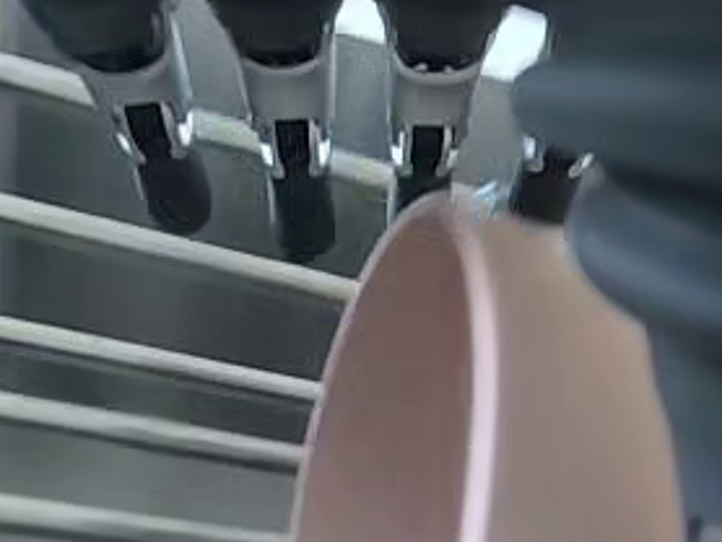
Prompt: What's the depth of the point at <634, 68> in this frame?
Response: 5.4 centimetres

Prompt: Work out how far the point at <697, 177> is from the point at <679, 452>.
Response: 2.2 centimetres

Prompt: Seen from the camera, which is farther off, the point at <276, 1> or the point at <637, 452>?
Response: the point at <276, 1>

Prompt: So how far is the point at <276, 1> from the point at <637, 452>?
Response: 6.7 centimetres

Prompt: depth from camera for the point at <660, 501>
Response: 7.1 centimetres

Prompt: Next, the distance between the point at <634, 68> and the point at <45, 9>.
Response: 8.4 centimetres

